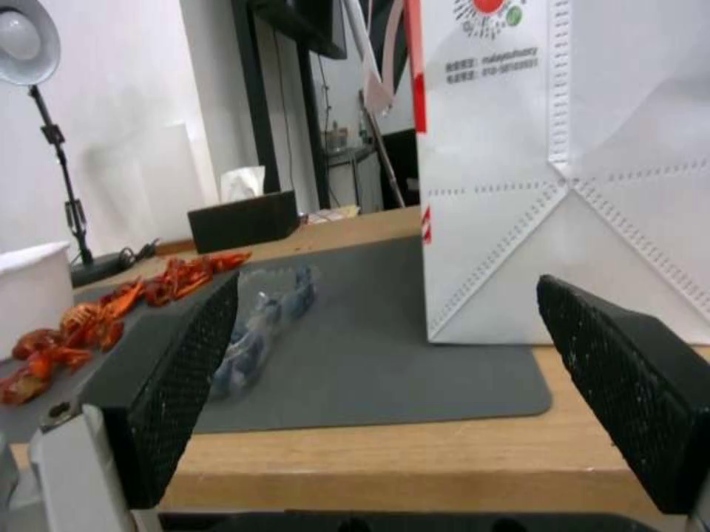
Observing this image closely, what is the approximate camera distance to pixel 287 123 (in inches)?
48.16

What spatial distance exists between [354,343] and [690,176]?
0.829 feet

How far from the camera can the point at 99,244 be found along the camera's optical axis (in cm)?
101.5

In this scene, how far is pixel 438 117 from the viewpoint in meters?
0.254

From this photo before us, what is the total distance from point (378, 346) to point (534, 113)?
0.183 meters

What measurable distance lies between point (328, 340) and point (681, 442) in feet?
0.976

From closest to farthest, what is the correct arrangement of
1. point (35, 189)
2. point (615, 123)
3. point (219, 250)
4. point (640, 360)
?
point (640, 360) → point (615, 123) → point (219, 250) → point (35, 189)

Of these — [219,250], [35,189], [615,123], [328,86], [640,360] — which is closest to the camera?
[640,360]

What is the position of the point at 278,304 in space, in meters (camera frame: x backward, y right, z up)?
(-0.368, -0.081, -0.027)

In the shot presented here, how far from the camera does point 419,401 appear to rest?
247 millimetres

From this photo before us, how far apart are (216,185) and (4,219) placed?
0.681m

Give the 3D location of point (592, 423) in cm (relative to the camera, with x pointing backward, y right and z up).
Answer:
(-20.3, 13.4, -6.6)

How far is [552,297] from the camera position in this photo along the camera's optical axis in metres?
0.112

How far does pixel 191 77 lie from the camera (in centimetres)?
86.5

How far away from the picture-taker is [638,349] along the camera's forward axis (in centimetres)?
8.0

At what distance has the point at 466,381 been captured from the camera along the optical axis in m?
0.253

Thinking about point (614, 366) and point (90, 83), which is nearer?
point (614, 366)

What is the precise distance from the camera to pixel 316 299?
44.4cm

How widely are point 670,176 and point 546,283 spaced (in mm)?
166

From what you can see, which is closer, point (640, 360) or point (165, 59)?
point (640, 360)

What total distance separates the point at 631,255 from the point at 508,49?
128mm

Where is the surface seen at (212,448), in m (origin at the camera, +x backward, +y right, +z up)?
(-0.249, -0.101, -0.094)

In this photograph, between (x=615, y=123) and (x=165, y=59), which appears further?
(x=165, y=59)
